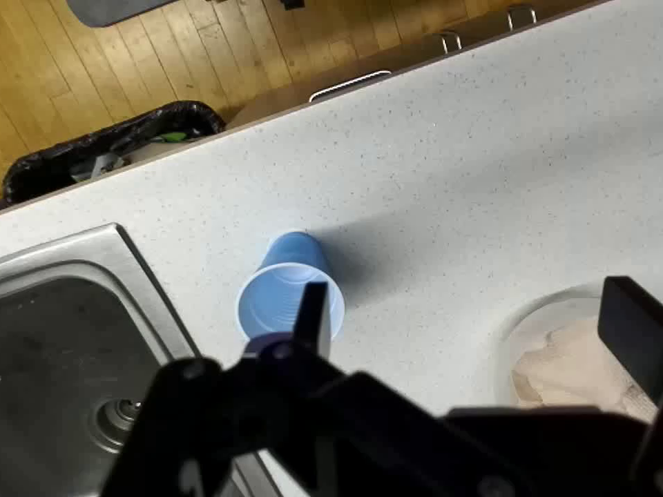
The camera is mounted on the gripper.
Tell me if point (524, 384) is farther away than point (278, 457). (Y/N) -> Y.
How far apart, point to point, are point (397, 462) and point (93, 368)? -> I'd say 65.6 cm.
Point (397, 462) is how far from the camera? -> I'd say 7.8 cm.
Using depth, how far is point (609, 297) from point (623, 190)? -> Roughly 42.6 cm in a straight line.
